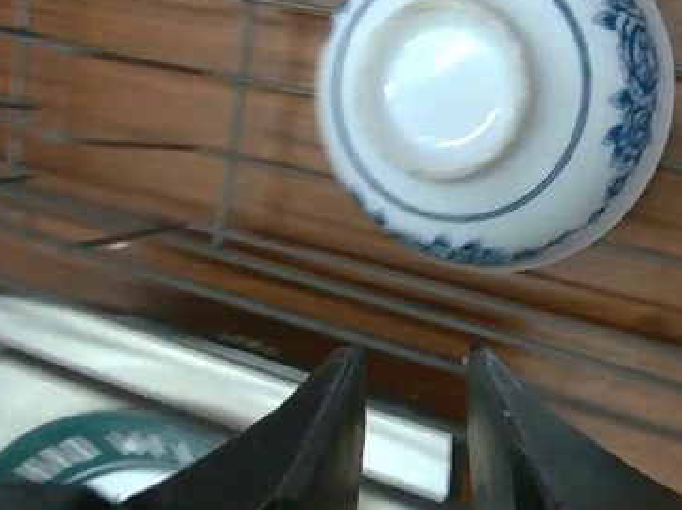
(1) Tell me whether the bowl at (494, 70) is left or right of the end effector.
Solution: right
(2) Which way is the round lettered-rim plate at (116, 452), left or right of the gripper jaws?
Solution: left
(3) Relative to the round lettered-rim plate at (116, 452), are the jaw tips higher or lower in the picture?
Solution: higher
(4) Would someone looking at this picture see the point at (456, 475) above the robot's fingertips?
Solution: no
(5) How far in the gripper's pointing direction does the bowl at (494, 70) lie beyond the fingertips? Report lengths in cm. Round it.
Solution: 8
